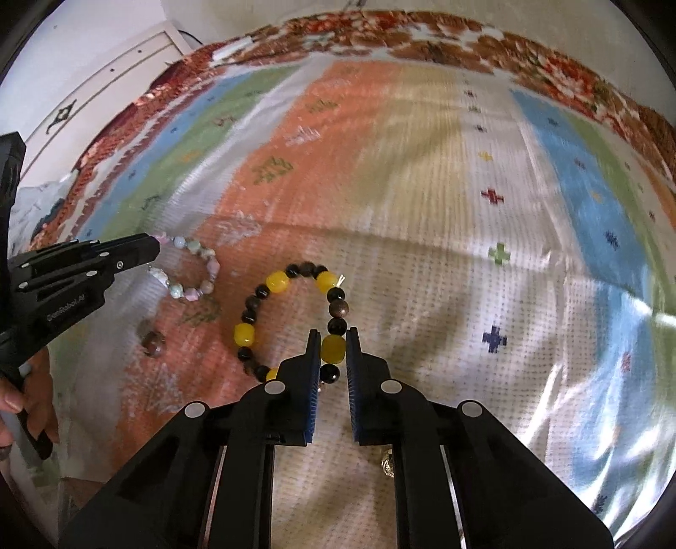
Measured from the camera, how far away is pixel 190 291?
0.539 ft

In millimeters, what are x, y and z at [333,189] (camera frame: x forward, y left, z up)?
(196, 3, 68)

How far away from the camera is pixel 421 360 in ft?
0.424

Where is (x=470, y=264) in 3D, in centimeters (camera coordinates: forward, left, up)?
(14.9, -8.4, 0.8)

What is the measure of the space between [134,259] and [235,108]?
0.306 metres

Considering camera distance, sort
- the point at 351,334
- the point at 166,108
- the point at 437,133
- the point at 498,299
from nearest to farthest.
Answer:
1. the point at 351,334
2. the point at 498,299
3. the point at 437,133
4. the point at 166,108

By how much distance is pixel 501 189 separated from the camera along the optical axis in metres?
0.176

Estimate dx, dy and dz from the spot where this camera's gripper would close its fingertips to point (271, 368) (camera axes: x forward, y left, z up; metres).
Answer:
(0.006, 0.037, -0.014)

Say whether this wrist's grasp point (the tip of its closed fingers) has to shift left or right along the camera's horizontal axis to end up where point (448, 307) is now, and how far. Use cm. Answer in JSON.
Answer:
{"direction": "right", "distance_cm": 6.3}

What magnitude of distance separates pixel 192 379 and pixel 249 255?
0.095 metres

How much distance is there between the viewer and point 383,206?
0.593ft

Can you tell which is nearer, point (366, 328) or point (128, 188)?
point (366, 328)

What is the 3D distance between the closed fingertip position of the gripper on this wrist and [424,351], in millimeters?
46

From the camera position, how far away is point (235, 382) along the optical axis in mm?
136

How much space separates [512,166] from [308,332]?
233 millimetres

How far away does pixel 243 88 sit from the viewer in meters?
0.362

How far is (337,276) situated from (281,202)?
3.35 inches

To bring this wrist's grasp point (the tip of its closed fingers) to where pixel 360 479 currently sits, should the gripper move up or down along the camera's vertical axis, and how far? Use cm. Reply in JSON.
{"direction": "down", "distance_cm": 6.7}

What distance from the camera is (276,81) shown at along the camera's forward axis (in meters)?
0.351

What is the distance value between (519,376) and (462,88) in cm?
39.1

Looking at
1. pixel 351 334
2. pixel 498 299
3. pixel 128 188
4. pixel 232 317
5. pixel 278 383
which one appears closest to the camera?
pixel 278 383

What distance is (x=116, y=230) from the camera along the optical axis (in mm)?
223

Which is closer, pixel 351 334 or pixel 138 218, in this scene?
pixel 351 334

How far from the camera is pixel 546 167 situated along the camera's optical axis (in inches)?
7.31

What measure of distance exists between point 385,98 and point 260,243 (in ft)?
0.820

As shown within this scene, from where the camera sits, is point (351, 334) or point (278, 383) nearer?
point (278, 383)

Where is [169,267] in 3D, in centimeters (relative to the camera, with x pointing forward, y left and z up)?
(18.5, 14.0, 0.8)
